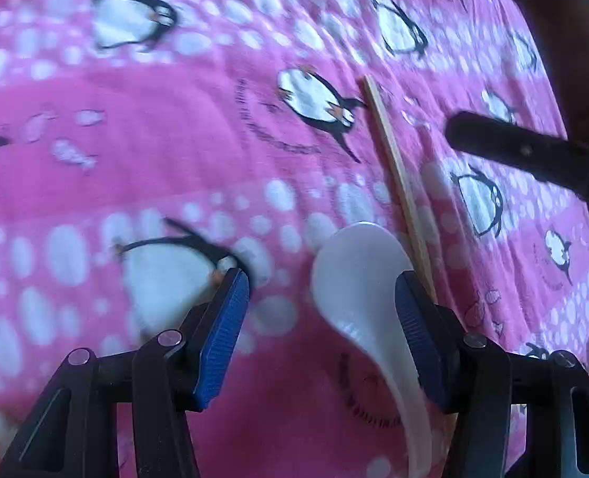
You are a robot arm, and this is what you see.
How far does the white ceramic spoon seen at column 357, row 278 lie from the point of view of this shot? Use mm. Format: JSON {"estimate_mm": 140}
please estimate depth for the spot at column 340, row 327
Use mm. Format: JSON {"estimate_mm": 135}
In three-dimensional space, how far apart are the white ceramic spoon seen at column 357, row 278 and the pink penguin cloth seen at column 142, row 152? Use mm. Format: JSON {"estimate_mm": 109}
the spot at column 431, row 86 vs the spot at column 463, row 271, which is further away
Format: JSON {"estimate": "spot at column 431, row 86"}
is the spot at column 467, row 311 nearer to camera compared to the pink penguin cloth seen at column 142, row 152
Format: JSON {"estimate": false}
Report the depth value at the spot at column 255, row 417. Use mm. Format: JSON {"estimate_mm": 116}
